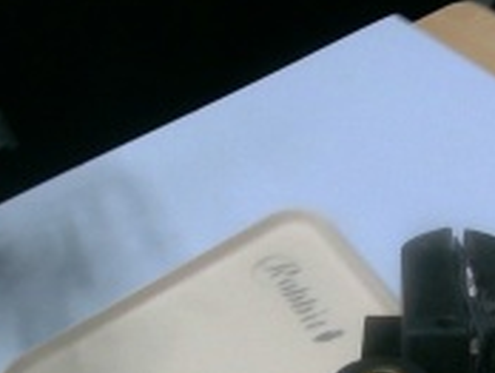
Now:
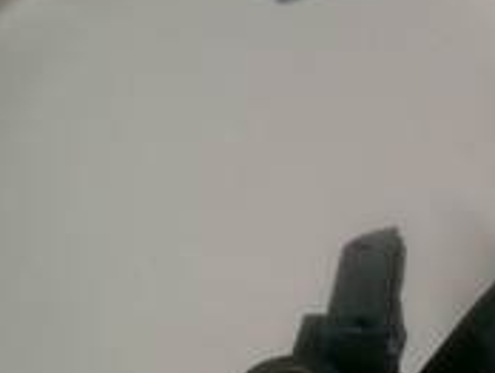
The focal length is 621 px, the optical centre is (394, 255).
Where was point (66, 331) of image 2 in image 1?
out of view
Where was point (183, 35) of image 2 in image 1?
[260, 347]
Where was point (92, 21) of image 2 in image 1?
[201, 325]
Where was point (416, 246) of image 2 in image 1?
out of view
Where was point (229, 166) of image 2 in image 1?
out of view
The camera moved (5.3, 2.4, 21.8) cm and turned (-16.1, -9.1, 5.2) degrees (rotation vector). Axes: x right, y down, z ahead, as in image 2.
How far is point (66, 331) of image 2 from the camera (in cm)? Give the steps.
Same point in image 1: out of view, so can't triangulate
Depth by eye ≈ 18.1 cm
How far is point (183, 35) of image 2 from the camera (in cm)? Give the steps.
Same point in image 1: (260, 347)
Lens distortion: small
With the camera's turn undone = (260, 347) rotated by (16.1, 9.1, -5.2) degrees = (362, 178)
Parallax in x = 362 - 183 = 179 px
Pixels from centre = 362 - 394 = -32 px
Depth = (focal length × move right - pixels from centre × move ahead) / parallax = (621 × 5.3 - (-32) × 21.8) / 179 = (3291.3 - (-697.6)) / 179 = 3988.9 / 179 = 22.3 cm
